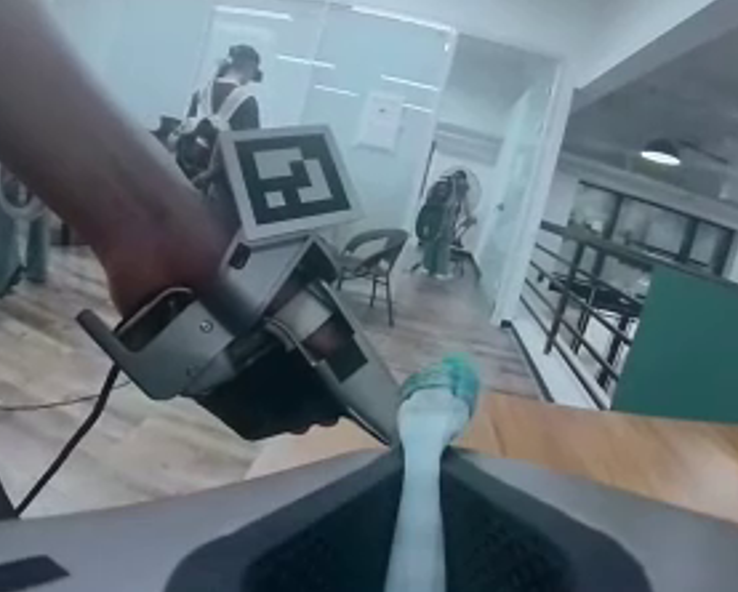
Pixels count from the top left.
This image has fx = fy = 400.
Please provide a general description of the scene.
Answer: The view shows an indoor space with wood-look flooring, glass partitions and a dark railing. In the foreground, a pale, slender object with a teal tip is positioned between the gripper's jaws, while a person's arm reaches in with a grey device bearing a black-and-white square marker. Other people and a chair are visible in the background.
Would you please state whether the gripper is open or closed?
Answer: Closed around an object.
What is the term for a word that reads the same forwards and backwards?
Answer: A palindrome.
Could you estimate how far the surface at (337, 14) is from the camera?
Answer: 2.70 m
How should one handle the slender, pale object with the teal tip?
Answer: Grasp it gently by its pale shaft.
